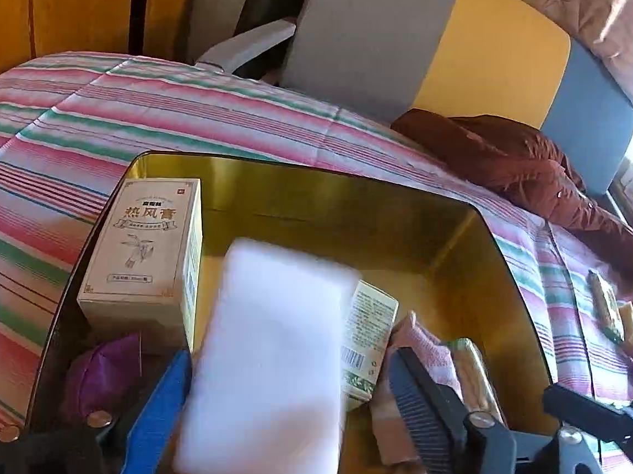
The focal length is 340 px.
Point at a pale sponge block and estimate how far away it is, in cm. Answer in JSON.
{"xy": [264, 404], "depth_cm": 11.0}
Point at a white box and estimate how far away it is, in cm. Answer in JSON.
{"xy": [142, 273], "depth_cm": 14.9}
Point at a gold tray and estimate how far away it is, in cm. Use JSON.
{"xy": [427, 248], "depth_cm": 28.6}
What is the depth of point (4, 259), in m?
0.188
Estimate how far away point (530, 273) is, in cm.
30.9
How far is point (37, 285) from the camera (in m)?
0.185
